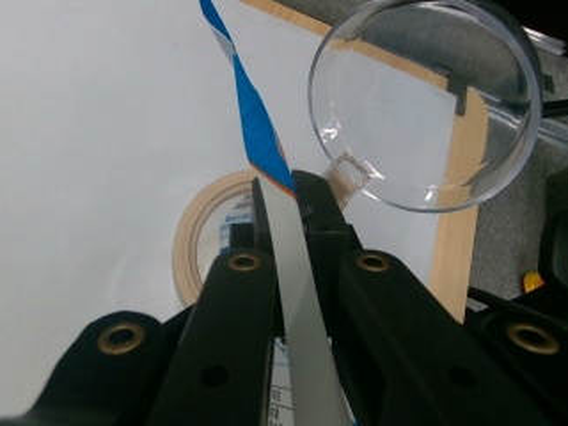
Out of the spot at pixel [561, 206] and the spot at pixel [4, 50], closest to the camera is the spot at pixel [4, 50].
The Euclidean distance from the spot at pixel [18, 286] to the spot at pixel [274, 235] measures 0.200 m.
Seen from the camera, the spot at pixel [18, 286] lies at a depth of 0.215 m.
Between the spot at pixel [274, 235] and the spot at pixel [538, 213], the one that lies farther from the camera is the spot at pixel [538, 213].
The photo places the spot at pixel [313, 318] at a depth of 0.078 m.
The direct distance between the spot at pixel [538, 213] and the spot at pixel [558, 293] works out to 0.983 m.
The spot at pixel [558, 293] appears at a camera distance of 0.374 m.
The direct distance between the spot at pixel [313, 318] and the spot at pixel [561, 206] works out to 1.434 m.
